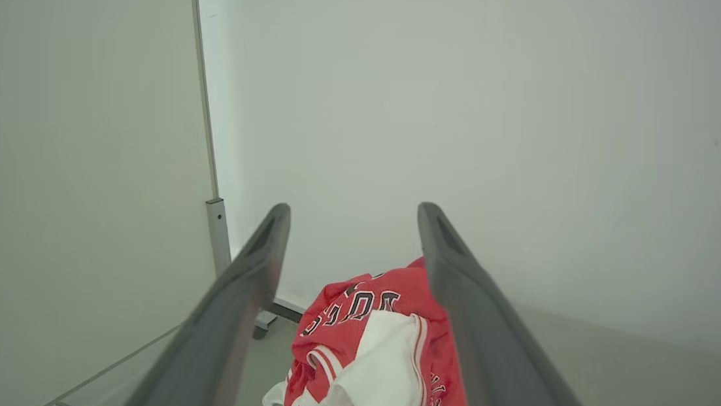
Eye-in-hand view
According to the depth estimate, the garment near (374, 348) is 296 millimeters from the camera.
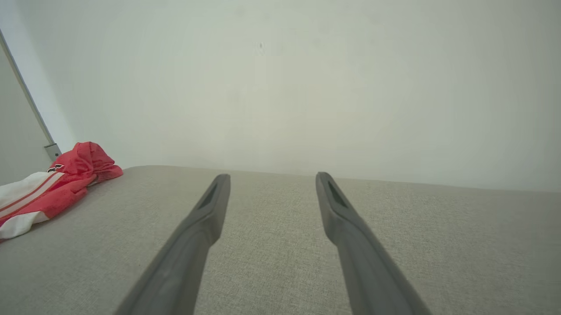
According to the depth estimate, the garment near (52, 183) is 386 millimeters from the camera.
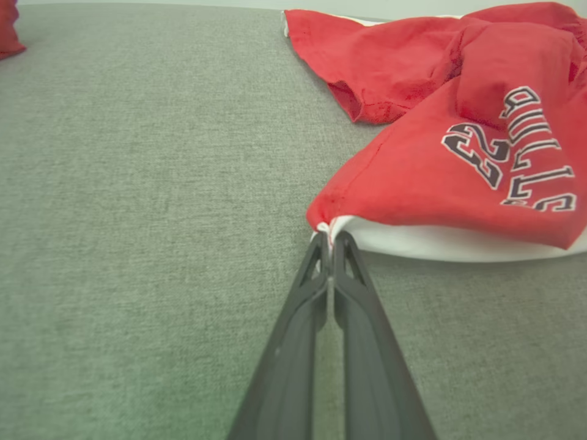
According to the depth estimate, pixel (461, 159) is 119 millimeters from the camera.
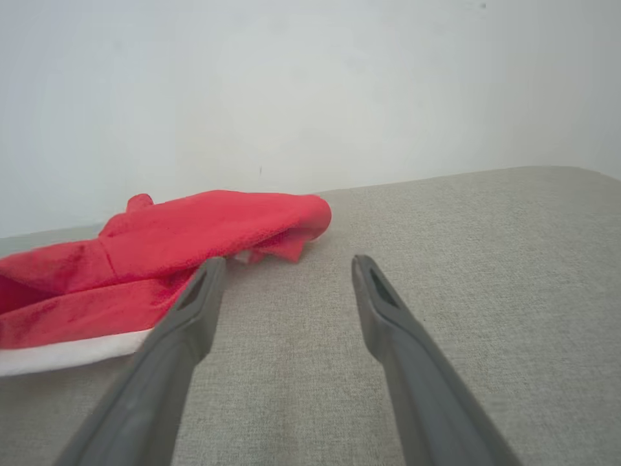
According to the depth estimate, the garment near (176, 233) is 270 millimeters from the camera.
